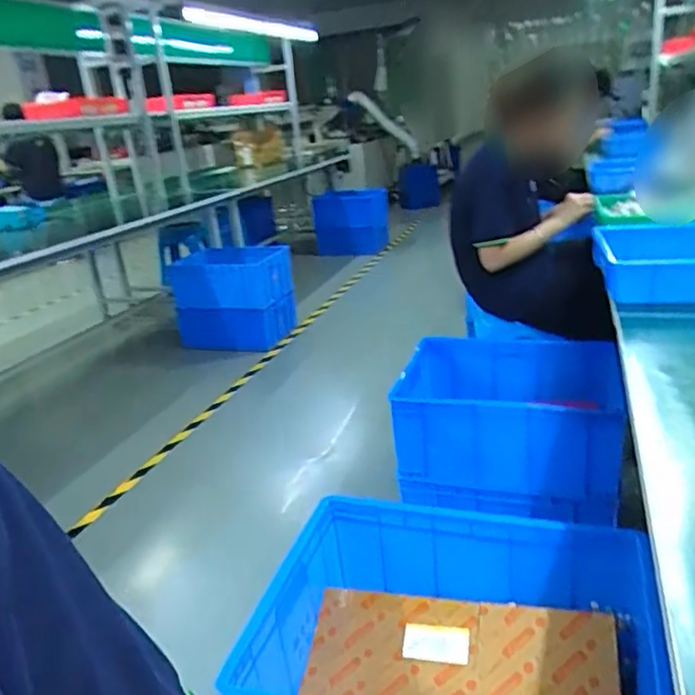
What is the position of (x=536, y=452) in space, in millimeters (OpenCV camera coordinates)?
(432, 240, 1366)

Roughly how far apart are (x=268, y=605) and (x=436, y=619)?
27.2 centimetres

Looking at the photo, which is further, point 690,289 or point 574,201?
point 574,201

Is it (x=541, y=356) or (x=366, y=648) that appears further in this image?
(x=541, y=356)

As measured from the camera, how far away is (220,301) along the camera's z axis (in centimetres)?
283.4

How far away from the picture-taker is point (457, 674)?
2.874ft

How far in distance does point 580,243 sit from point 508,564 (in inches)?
44.03

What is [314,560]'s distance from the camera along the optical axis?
3.376 ft

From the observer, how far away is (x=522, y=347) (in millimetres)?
1626

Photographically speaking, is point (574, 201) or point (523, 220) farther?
point (523, 220)

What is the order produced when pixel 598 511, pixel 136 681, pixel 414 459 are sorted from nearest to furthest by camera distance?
pixel 136 681
pixel 598 511
pixel 414 459

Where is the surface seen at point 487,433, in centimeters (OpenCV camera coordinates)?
(32.3, 20.0, 138.7)

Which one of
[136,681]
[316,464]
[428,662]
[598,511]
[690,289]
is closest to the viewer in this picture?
[136,681]

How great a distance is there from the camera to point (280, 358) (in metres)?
2.964

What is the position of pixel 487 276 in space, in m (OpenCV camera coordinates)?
(0.434, -0.220, 1.852)

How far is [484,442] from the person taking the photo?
1.394 m

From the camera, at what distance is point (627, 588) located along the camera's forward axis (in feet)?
3.028

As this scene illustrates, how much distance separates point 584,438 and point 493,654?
1.917 feet

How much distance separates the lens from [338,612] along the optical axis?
0.999m

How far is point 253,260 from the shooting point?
290.0 cm

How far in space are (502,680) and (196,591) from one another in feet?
4.364

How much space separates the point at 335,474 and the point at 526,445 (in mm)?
920

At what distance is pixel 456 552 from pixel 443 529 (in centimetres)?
4.3
